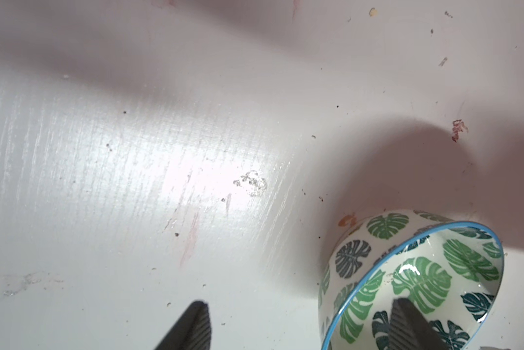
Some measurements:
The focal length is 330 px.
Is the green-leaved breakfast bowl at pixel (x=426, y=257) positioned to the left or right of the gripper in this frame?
Right.

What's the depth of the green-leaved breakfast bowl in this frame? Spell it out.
Twenty-two centimetres.

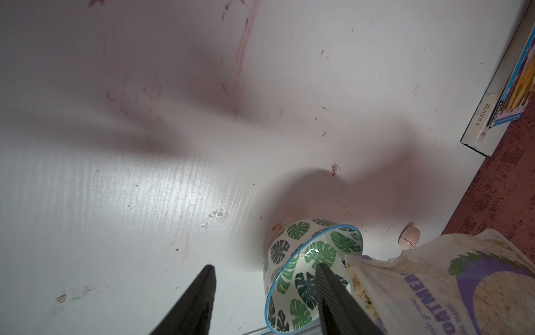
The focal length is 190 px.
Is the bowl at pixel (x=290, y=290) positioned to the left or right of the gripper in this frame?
Right.

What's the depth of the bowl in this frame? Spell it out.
Twenty-two centimetres.

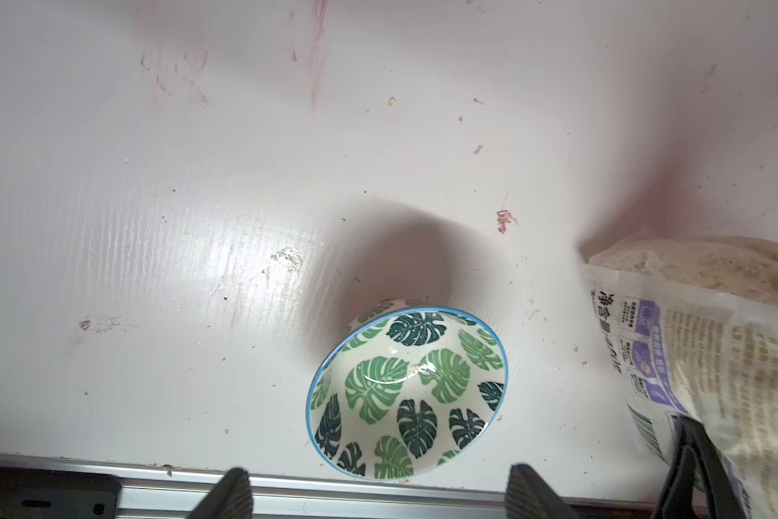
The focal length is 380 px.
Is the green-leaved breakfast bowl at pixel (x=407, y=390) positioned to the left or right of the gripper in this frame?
Right.

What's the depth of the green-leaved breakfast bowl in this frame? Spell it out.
Twenty-seven centimetres.

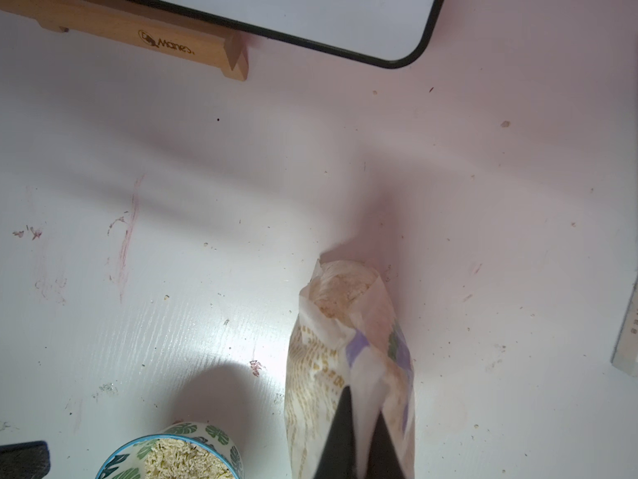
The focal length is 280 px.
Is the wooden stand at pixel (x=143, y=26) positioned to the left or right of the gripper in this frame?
Left.

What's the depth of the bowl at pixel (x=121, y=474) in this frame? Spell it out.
Twenty-three centimetres.

